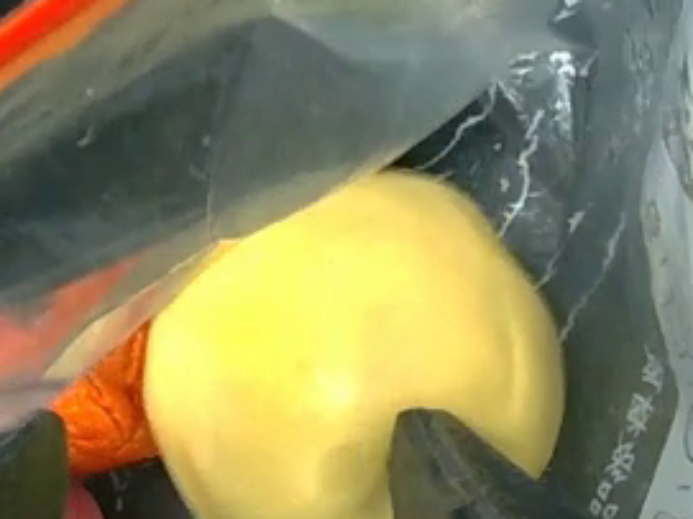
Please tell me the depth of the yellow fruit at column 346, row 361 as seen from the camera. Give it in cm. Number only. 15.4
Range to pixel column 180, row 95? Give it in cm. Number only. 15.4
Under 9.5 cm from the camera, pixel column 264, row 466? Reply YES or NO. NO
whether pixel column 678, row 420 is farther from the viewer than pixel column 277, row 287
Reply YES or NO. YES
Along the viewing direction, how far away is pixel column 75, row 512? Give it in cm. Number only. 24.7
So is pixel column 57, row 290 further from the camera than 30 cm, would you say? Reply YES or NO. NO
Give me the depth of pixel column 443, row 456. Give it in cm. Number only. 12.0
how far away is pixel column 75, row 512 from the yellow fruit at column 346, row 361
Give it in cm. Number only. 12.5
